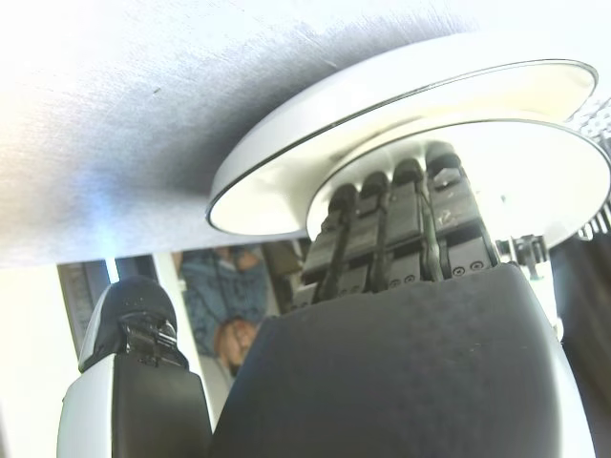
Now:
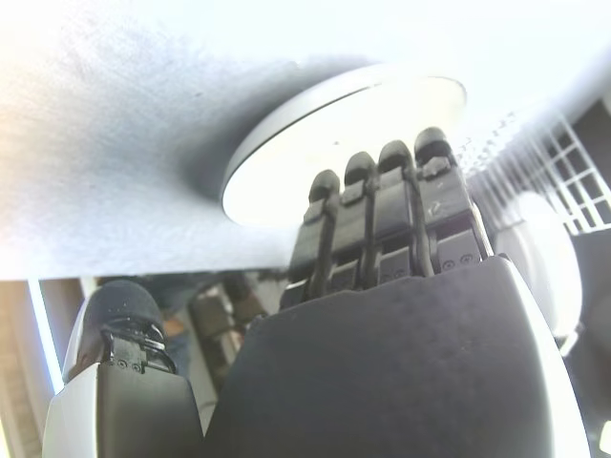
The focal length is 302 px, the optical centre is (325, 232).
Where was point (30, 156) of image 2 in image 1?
out of view
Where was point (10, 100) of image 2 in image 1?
out of view
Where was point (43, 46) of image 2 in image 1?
out of view
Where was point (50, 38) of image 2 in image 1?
out of view
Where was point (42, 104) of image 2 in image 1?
out of view
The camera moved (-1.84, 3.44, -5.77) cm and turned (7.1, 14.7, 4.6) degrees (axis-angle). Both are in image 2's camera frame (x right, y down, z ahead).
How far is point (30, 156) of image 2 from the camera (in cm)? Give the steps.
In image 1: out of view, so can't triangulate
Estimated depth ≈ 12.5 cm
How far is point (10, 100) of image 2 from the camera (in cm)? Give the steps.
In image 1: out of view, so can't triangulate
Estimated depth ≈ 10.0 cm
